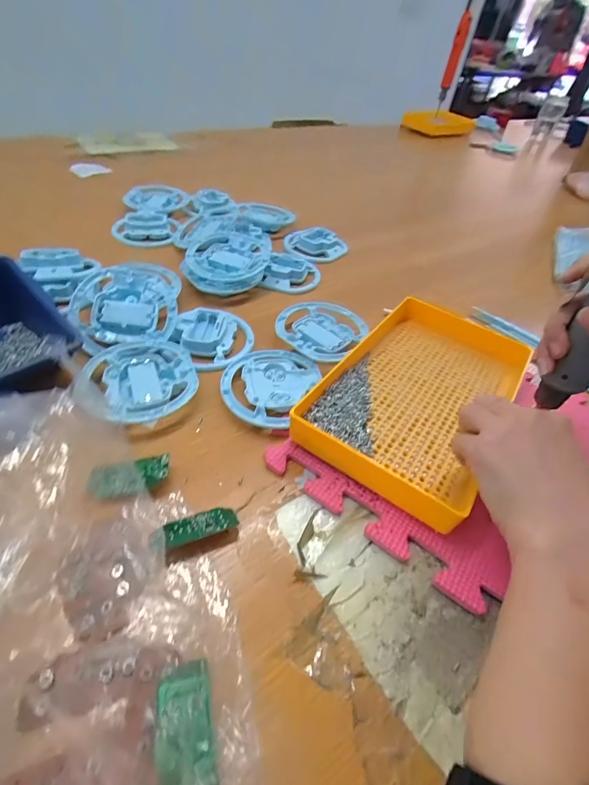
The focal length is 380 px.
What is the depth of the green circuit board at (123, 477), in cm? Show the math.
Endpoints: (87, 487), (169, 471)
True size ≈ 6.3 cm
Size in pixels = sqrt((169 - 87)^2 + (487 - 471)^2) = 84 px
Distance = focal length * true size / size in pixels = 380 * 6.3 / 84 = 28.5 cm
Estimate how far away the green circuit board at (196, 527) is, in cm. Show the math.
Endpoints: (163, 539), (236, 514)
True size ≈ 5.5 cm
Size in pixels = sqrt((236 - 163)^2 + (539 - 514)^2) = 77 px
Distance = focal length * true size / size in pixels = 380 * 5.5 / 77 = 27.1 cm
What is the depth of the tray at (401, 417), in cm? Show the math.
Endpoints: (293, 406), (469, 514)
True size ≈ 19.8 cm
Size in pixels = sqrt((469 - 293)^2 + (514 - 406)^2) = 206 px
Distance = focal length * true size / size in pixels = 380 * 19.8 / 206 = 36.5 cm
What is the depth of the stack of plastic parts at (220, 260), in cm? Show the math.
Endpoints: (182, 261), (269, 261)
True size ≈ 11.7 cm
Size in pixels = 269 - 182 = 87 px
Distance = focal length * true size / size in pixels = 380 * 11.7 / 87 = 51.1 cm
